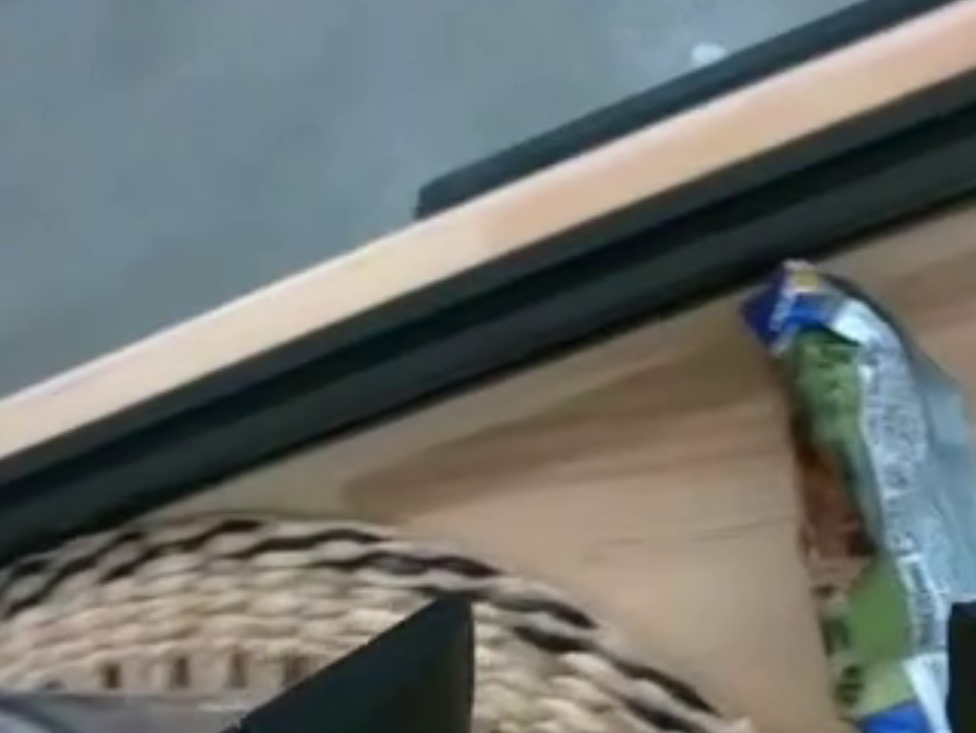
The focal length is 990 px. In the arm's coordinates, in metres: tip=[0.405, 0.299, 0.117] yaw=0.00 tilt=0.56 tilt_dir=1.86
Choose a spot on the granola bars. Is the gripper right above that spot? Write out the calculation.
Granola bars: pixel (886, 573)
Spot straight below the gripper: (755, 651)
Offset right in the picture: about 0.025 m
Offset up in the picture: about 0.013 m
Picture right, in the arm's axes = (cos(yaw), sin(yaw)) = (cos(0.00), sin(0.00)) = (1.000, 0.000)
Picture up, in the arm's axes = (-sin(yaw), cos(yaw)) = (0.000, 1.000)
Move = offset right * picture right + offset up * picture up = 0.025 * (1.000, 0.000) + 0.013 * (0.000, 1.000) = (0.025, 0.013) m
New position = tip + move = (0.405, 0.299) + (0.025, 0.013) = (0.430, 0.312) m
Distance to move = sqrt(0.025^2 + 0.013^2) = 0.028 m
Lined up (within 0.02 m)? 0.028 >= 0.02, so no
